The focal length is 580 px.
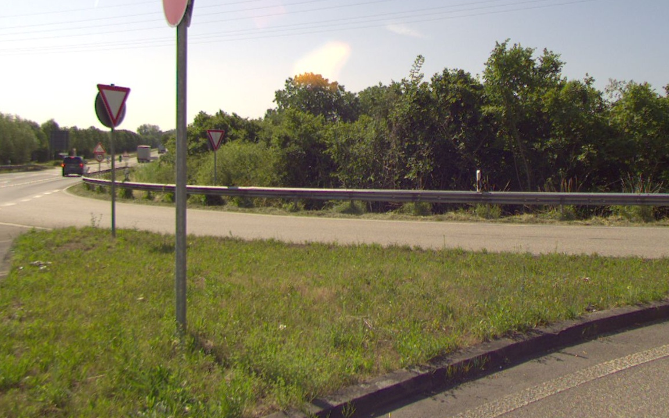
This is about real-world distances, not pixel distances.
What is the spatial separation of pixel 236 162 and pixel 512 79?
20687 mm

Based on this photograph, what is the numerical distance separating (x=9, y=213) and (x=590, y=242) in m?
15.7

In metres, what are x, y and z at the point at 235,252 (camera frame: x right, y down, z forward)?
(-1.51, 0.63, 8.93)

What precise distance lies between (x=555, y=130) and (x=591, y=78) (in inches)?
109

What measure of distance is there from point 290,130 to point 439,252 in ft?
69.4

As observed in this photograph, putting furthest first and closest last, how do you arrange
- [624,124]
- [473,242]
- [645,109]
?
[624,124], [645,109], [473,242]

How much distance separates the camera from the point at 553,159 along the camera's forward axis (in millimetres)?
25524

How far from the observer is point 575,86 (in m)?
21.4

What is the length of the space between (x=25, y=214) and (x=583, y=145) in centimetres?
1950

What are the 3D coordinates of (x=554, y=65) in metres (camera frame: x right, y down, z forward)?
(8.01, -5.01, 20.40)

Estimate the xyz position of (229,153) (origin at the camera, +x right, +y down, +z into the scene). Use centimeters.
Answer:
(-677, -349, 3734)

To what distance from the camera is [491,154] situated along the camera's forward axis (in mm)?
23333

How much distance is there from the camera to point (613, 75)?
24.6 metres

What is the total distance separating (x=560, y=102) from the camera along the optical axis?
22086 mm

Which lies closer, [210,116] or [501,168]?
[501,168]

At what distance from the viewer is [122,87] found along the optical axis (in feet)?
35.5

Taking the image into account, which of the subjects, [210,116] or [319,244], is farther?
[210,116]

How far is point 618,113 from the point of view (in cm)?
2433

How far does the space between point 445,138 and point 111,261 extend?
1666 centimetres

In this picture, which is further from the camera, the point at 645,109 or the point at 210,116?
the point at 210,116

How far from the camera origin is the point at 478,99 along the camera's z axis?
22.5 meters

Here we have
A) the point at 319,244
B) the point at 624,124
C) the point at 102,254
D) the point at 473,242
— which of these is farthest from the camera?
the point at 624,124

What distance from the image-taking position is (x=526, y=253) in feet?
28.5
